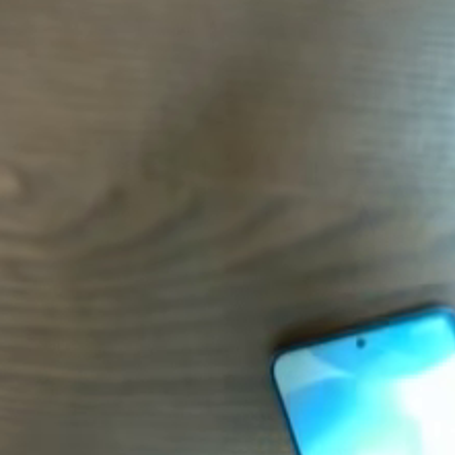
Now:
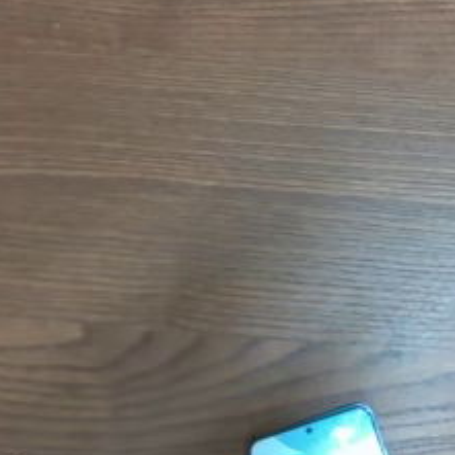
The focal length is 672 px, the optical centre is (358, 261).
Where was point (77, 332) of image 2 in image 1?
[9, 182]
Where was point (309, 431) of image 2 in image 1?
[362, 344]
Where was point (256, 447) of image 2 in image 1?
[282, 362]
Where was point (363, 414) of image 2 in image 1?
[444, 324]
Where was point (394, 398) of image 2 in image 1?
out of view
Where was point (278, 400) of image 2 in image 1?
[316, 294]
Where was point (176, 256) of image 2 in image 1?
[152, 62]
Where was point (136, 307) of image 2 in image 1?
[96, 146]
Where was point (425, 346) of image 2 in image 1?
out of view
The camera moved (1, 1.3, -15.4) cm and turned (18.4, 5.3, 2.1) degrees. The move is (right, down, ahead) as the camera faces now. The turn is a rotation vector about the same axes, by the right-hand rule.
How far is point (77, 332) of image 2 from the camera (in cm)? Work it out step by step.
Match in image 1: (9, 182)
Lens distortion: small
Without the rotation = (9, 182) rotated by (-18.4, -5.3, -2.1) degrees = (-80, 417)
Shift in x = -80 − 77 = -157 px
Pixels from centre = -80 − 358 = -438 px
Depth = (focal length × move right − pixels from centre × move ahead) / shift = (672 × 1 − (-438) × (-15.4)) / (-157) = (672 − 6745.2) / (-157) = -6073.2 / (-157) = 38.7 cm
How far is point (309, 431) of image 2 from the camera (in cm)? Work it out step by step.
Match in image 1: (362, 344)
Lens distortion: small
Without the rotation = (362, 344) rotated by (-18.4, -5.3, -2.1) degrees = (304, 583)
Shift in y = 583 − 431 = 152 px
Pixels from centre = 583 − 261 = 322 px
Depth = (focal length × move down − pixels from centre × move ahead) / shift = (672 × 1.3 − 322 × (-15.4)) / 152 = (873.6 − (-4958.8)) / 152 = 5832.4 / 152 = 38.4 cm
